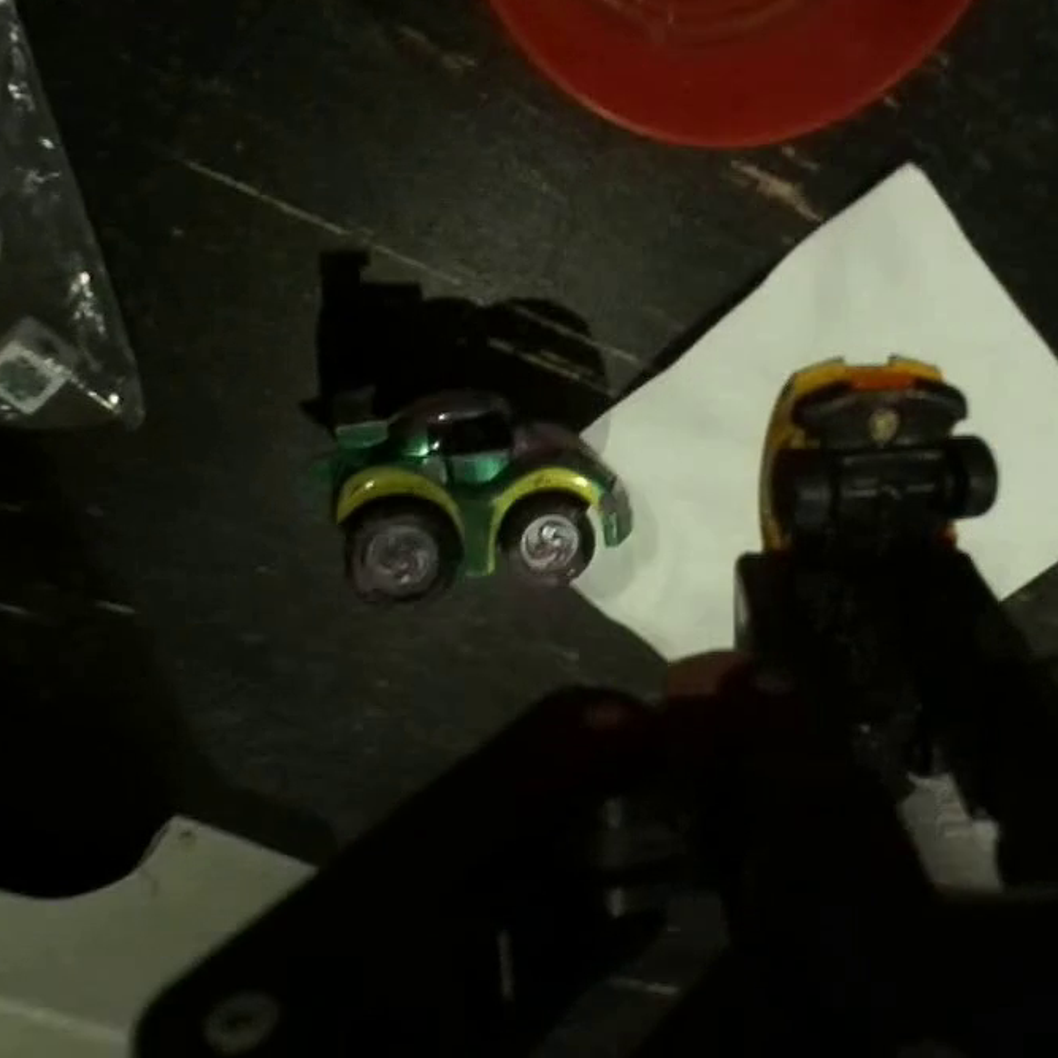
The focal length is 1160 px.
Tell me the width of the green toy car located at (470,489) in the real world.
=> The breadth of the green toy car located at (470,489) is about 50 mm.
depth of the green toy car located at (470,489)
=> The distance between the camera and the green toy car located at (470,489) comes out to 310 mm.
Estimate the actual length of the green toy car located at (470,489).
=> The maximum extent of the green toy car located at (470,489) is roughly 77 mm.
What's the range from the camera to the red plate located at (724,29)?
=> The range from the camera to the red plate located at (724,29) is 289 mm.
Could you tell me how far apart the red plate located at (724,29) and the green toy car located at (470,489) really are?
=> The green toy car located at (470,489) lies at a distance from the red plate located at (724,29) of about 134 mm.
